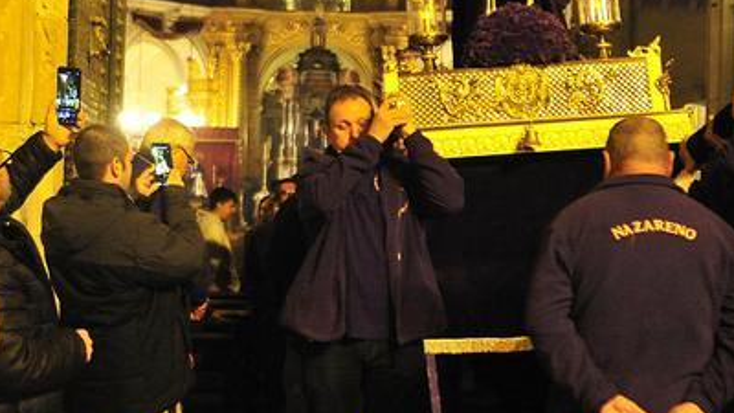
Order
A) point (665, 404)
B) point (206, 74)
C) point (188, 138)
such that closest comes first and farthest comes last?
point (665, 404) → point (188, 138) → point (206, 74)

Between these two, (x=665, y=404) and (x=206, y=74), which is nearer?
(x=665, y=404)

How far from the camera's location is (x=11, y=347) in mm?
4302

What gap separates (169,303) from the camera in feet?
18.5

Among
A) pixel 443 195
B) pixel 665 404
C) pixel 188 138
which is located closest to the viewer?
pixel 665 404

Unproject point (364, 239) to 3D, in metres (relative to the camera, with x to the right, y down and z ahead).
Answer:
(-0.01, 0.13, 5.79)

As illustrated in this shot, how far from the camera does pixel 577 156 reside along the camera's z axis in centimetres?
751

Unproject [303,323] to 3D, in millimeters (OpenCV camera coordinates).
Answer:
(-249, 458, 5736)

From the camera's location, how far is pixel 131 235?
210 inches

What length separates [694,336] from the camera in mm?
4631

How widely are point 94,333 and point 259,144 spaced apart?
102 ft

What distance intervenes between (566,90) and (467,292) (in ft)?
3.84

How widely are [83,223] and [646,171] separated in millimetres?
2045

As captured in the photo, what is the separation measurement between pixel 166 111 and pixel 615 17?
28.7 meters

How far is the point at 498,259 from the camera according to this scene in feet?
24.0

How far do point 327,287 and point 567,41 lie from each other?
276cm

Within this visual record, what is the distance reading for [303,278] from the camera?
5.80m

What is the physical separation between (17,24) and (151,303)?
1.83 m

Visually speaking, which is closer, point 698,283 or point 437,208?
point 698,283

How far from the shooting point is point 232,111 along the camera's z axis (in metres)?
36.2

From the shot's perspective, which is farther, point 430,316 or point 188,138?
point 188,138

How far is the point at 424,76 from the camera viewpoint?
7.92 meters

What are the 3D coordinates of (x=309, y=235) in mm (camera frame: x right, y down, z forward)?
(-244, 123, 6147)
